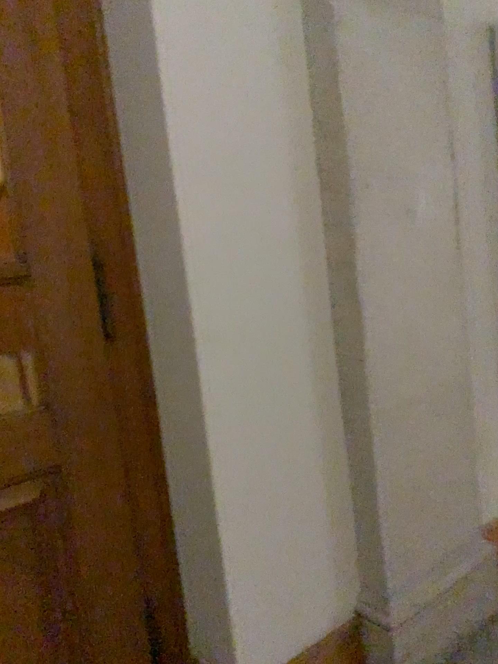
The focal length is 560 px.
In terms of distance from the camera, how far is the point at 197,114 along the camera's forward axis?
1.39 metres

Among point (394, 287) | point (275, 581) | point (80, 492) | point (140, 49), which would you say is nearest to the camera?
point (140, 49)

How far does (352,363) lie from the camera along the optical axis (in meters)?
1.63

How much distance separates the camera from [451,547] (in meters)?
1.94

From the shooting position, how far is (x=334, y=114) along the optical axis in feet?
5.09

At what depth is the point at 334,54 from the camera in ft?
5.03

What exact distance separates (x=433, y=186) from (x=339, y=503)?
1070mm

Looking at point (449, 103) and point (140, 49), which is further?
point (449, 103)

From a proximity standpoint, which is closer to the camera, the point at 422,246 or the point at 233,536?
the point at 233,536

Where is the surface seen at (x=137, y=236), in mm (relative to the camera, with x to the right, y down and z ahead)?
(-297, -239, 1494)

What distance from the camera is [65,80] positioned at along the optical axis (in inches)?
56.6

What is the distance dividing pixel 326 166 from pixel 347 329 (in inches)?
18.5

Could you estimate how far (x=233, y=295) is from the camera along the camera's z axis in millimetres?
1480

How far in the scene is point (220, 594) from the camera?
1492 mm

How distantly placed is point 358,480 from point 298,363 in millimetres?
399

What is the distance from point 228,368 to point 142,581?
69cm

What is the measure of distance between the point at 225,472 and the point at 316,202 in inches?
31.9

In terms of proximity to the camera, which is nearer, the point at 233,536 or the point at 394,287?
the point at 233,536

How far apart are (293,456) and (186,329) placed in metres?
0.52

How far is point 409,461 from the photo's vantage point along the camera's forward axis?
180 centimetres

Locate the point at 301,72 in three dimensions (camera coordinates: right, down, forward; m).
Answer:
(0.15, -0.72, 1.59)

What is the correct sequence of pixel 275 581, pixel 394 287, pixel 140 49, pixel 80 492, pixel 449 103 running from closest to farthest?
pixel 140 49 < pixel 80 492 < pixel 275 581 < pixel 394 287 < pixel 449 103

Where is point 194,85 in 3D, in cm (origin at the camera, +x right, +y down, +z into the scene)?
(-13, -60, 138)
